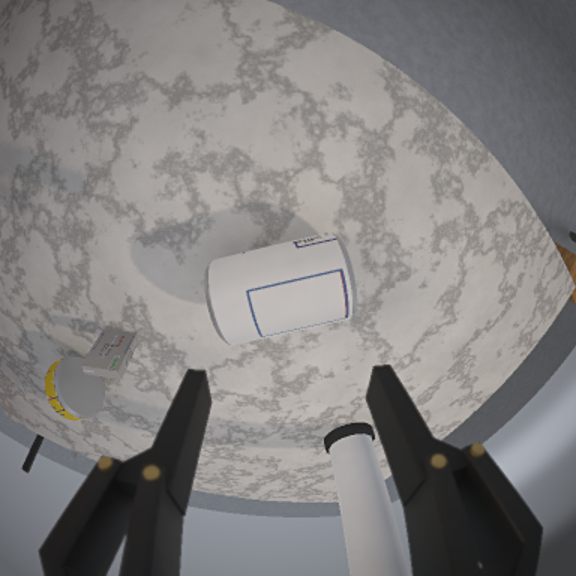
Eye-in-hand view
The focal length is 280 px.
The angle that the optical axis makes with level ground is 60 deg.
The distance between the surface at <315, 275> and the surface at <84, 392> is 31.4 cm.
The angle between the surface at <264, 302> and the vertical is 70 deg.
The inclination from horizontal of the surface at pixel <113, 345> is 90 deg.
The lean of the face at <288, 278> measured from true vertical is 50 deg.
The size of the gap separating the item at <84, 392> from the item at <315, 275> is 22.0 cm.
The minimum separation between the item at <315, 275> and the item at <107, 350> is 11.9 cm.
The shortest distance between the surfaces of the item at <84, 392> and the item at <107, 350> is 5.5 cm.
